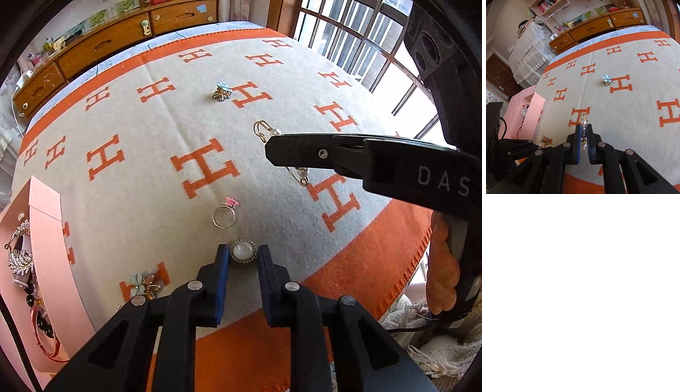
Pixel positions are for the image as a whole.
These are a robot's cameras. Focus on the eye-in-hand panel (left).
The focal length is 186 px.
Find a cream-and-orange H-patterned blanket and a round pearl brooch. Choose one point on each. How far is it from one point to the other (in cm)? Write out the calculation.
Cream-and-orange H-patterned blanket: at (144, 187), depth ≈ 14.3 cm
Round pearl brooch: at (243, 251), depth ≈ 12.5 cm
Gap across the image ≈ 9.6 cm
Depth gap = 14.3 − 12.5 = 1.8 cm
Total distance = √(gap across the image² + depth gap²) = √(9.6² + 1.8²) = 9.8 cm
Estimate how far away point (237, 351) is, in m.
0.10
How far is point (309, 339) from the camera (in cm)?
4.7
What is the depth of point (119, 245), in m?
0.12
